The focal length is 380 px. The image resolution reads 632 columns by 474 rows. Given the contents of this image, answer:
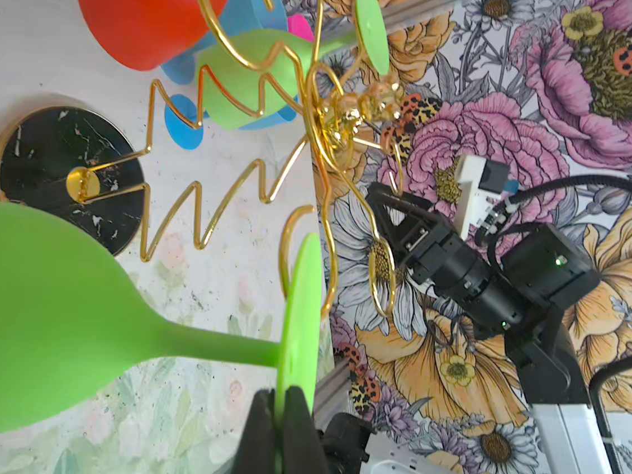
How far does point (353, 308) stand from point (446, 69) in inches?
21.86

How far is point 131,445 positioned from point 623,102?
0.915 m

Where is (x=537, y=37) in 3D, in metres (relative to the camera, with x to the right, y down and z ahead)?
(0.433, -0.371, 0.757)

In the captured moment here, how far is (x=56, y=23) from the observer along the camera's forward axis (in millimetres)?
359

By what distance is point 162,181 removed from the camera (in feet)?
1.561

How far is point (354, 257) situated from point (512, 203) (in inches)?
21.11

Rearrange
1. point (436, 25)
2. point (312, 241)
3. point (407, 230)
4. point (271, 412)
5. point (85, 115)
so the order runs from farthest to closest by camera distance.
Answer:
point (436, 25), point (407, 230), point (85, 115), point (312, 241), point (271, 412)

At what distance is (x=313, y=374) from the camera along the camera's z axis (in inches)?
4.49

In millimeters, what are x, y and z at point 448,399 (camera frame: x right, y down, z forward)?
(276, 317, 870)

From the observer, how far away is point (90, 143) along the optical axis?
0.366m

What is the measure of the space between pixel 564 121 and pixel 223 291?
2.286ft

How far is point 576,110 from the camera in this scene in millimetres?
740

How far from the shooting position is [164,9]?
0.233 metres

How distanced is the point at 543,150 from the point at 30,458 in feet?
2.905

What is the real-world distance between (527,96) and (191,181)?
26.45 inches

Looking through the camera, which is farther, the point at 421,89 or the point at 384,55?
the point at 421,89

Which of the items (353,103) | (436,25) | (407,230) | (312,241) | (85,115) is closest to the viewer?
(312,241)

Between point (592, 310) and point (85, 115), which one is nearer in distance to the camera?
point (85, 115)

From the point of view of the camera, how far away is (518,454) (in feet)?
2.686

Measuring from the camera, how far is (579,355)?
0.768 meters

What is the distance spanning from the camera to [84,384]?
0.101 metres

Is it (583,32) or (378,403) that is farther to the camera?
(378,403)

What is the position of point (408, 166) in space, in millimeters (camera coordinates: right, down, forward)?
(208, -155, 878)
